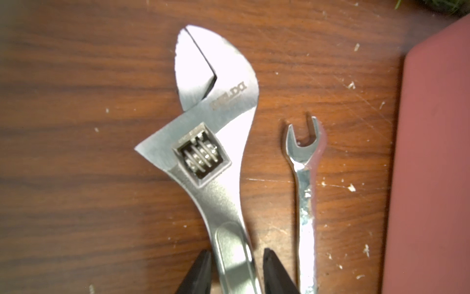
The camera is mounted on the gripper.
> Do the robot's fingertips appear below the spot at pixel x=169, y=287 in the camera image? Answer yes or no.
No
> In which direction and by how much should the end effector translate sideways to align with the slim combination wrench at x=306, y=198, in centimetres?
Right: 4.6 centimetres
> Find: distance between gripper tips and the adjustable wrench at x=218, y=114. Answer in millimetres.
71 millimetres
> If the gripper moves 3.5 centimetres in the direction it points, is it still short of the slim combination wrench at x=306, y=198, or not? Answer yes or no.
No
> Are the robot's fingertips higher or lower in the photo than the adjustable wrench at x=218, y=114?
Lower
